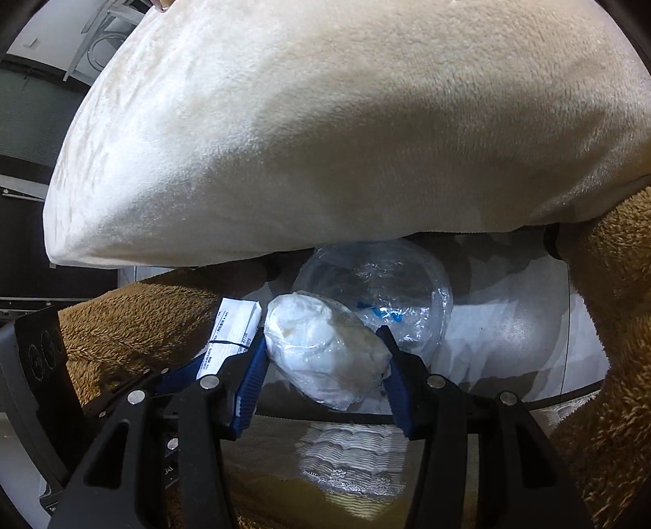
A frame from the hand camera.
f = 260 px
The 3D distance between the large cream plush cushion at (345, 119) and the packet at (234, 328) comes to 13cm.
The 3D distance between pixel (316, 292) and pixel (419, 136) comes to 39cm.
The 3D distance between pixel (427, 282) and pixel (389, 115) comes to 32cm.
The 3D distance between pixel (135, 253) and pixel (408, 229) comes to 25cm.
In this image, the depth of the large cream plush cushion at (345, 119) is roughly 8cm.
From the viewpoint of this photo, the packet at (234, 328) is 15cm away.
